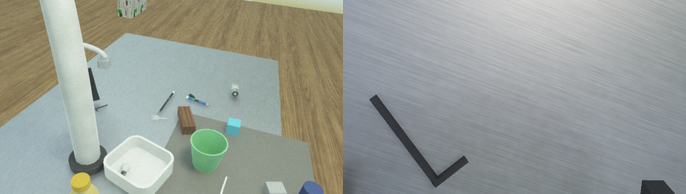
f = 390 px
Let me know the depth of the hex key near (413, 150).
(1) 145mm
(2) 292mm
(1)
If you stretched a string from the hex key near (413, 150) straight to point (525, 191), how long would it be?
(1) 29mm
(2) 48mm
(2)
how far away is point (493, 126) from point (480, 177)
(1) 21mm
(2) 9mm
(1)
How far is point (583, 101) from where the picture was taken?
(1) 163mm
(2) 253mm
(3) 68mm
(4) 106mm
(1)
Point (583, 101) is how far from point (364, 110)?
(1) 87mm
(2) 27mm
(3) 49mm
(1)
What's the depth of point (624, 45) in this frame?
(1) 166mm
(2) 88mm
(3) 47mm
(1)
